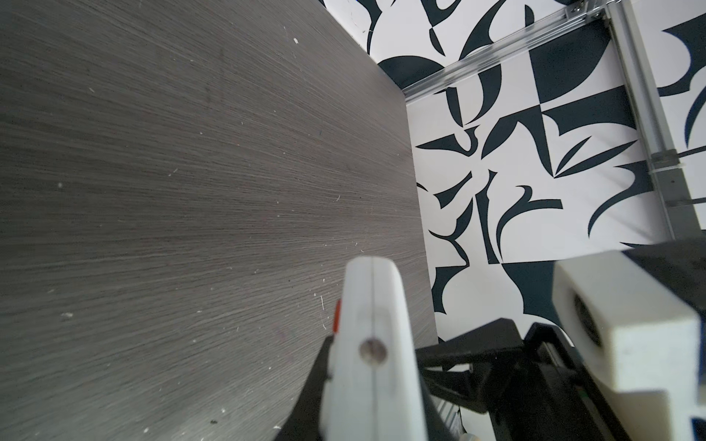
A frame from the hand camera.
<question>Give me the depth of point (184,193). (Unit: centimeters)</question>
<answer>19.8cm</answer>
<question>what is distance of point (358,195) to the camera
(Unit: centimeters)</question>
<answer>41.0cm</answer>
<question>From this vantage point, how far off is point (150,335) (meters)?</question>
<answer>0.167m</answer>
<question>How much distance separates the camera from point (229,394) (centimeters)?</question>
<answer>20.1cm</answer>
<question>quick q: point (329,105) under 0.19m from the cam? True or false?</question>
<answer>false</answer>
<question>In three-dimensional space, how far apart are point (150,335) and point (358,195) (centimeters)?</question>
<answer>29.8cm</answer>
